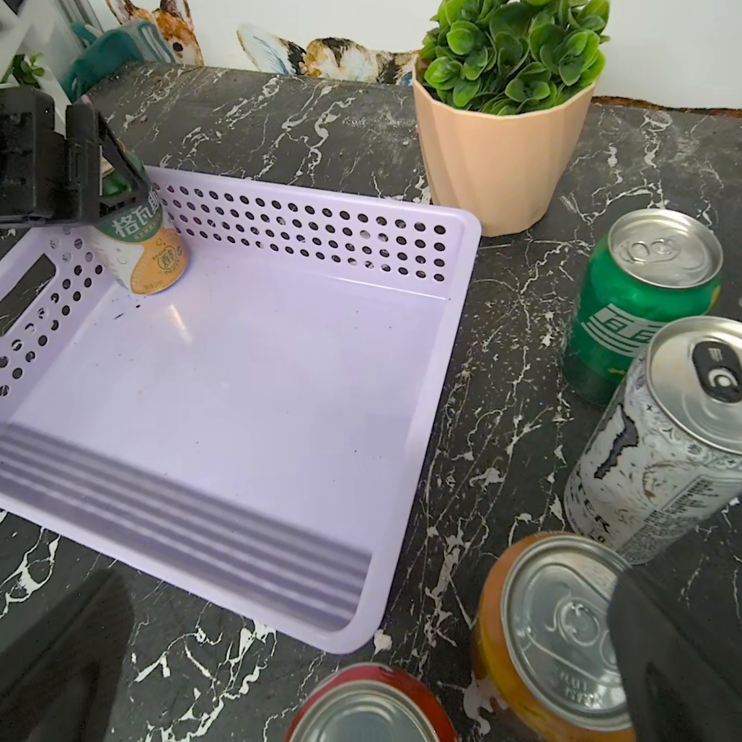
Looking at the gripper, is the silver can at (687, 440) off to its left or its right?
Right
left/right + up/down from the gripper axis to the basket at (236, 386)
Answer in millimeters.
Left: 106mm, down: 126mm
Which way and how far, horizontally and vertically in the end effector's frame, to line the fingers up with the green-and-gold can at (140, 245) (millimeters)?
Left: 191mm, down: 42mm
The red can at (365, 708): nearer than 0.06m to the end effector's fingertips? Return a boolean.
False
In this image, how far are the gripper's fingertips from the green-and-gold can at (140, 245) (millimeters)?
373mm
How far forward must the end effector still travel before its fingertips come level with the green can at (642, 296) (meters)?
0.165m
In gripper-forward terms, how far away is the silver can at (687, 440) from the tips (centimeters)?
7.3cm
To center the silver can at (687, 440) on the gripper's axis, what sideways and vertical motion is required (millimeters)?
Right: 111mm, down: 25mm
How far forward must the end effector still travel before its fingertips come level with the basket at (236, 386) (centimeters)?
25.0cm
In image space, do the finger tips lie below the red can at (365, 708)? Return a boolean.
False
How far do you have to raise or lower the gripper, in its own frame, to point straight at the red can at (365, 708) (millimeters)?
Down: 94mm
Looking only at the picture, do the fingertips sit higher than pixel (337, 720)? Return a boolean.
True
